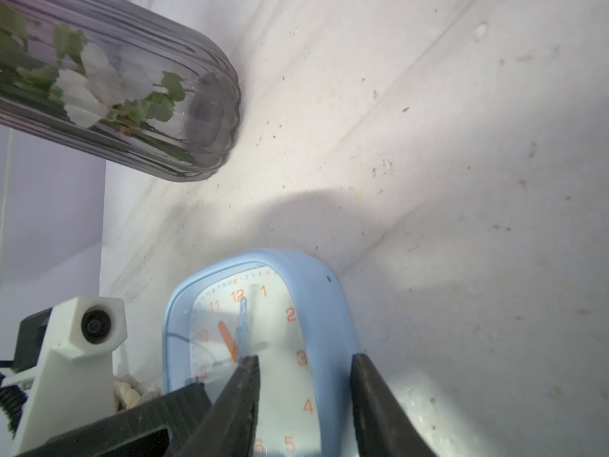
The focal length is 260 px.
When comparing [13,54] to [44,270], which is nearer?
[13,54]

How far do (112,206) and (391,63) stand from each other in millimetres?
475

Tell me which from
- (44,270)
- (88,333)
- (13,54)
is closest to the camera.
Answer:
(13,54)

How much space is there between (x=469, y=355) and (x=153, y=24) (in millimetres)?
220

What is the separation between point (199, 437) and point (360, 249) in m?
0.085

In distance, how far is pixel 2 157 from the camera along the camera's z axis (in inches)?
15.10

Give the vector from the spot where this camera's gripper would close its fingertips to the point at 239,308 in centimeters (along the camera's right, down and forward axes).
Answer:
(-3.5, -0.9, 4.2)

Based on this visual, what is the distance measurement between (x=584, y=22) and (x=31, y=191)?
633 mm

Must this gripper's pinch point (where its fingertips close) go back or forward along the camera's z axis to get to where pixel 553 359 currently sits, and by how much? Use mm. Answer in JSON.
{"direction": "back", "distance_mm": 19}

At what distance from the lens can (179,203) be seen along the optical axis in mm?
249

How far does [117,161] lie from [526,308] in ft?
0.746

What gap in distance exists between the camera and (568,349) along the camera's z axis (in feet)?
0.247

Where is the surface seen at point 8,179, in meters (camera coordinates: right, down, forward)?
(-0.462, -0.071, 0.394)

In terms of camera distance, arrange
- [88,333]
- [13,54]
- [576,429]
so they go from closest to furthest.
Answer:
[576,429], [13,54], [88,333]

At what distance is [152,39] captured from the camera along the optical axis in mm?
144

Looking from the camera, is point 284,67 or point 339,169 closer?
point 339,169

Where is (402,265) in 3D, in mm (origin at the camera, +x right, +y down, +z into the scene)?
(40, 14, 107)

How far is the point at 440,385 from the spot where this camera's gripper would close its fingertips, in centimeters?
5.1

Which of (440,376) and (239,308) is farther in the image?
(239,308)

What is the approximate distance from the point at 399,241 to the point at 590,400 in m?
0.066

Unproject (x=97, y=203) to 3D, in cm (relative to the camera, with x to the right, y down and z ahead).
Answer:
(-39.1, -4.4, 48.0)

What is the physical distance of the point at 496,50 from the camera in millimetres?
87

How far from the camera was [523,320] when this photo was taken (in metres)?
0.082

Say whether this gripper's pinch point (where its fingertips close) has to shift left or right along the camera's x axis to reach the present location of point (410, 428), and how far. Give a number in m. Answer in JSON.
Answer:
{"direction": "right", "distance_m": 0.025}

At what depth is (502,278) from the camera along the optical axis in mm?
85

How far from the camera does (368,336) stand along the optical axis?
11.7cm

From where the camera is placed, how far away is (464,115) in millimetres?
93
